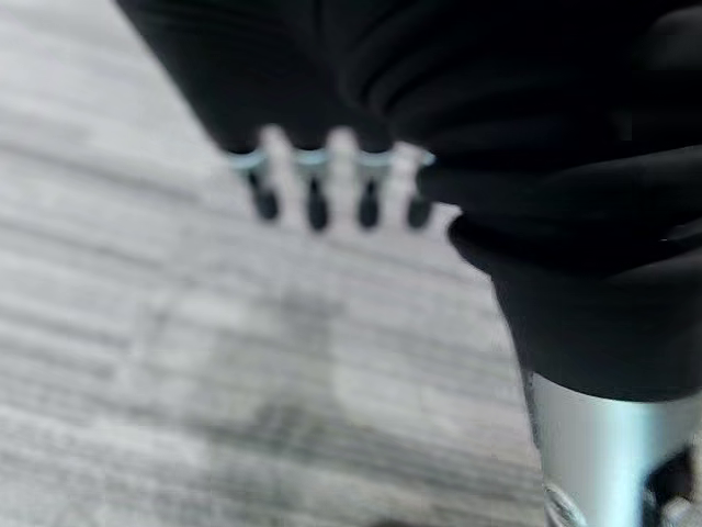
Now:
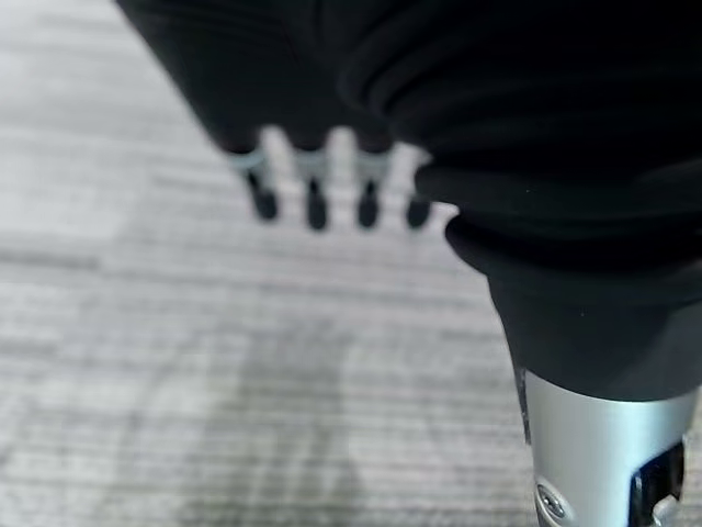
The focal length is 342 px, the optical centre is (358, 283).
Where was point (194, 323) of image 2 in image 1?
[276, 265]
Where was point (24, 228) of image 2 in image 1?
[138, 154]
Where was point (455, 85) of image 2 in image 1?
on the gripper
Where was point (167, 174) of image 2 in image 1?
hidden
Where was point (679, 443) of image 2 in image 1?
on the gripper
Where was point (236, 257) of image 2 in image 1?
hidden
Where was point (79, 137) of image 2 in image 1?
hidden
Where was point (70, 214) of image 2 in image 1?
[176, 148]
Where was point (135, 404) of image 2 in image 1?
[227, 322]
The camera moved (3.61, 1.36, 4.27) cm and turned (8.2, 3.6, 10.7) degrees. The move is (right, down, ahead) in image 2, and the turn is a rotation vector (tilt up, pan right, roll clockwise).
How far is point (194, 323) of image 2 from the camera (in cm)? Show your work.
Match in image 1: (276, 265)
Lens distortion: small
Without the rotation = (276, 265) rotated by (-8.2, -3.6, -10.7) degrees = (255, 332)
Parallax in x = 255 - 194 = 61 px
Pixels from centre = 255 - 358 = -103 px
Depth = (focal length * move right - pixels from centre * move ahead) / parallax = (342 * 3.61 - (-103) * 4.27) / 61 = (1234.62 - (-439.81)) / 61 = 1674.43 / 61 = 27.4 cm
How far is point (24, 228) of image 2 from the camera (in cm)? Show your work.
Match in image 1: (138, 154)
Lens distortion: small
Without the rotation = (138, 154) rotated by (-8.2, -3.6, -10.7) degrees = (99, 247)
Parallax in x = 99 - 24 = 75 px
Pixels from centre = 99 - 358 = -259 px
Depth = (focal length * move right - pixels from centre * move ahead) / parallax = (342 * 3.61 - (-259) * 4.27) / 75 = (1234.62 - (-1105.93)) / 75 = 2340.55 / 75 = 31.2 cm
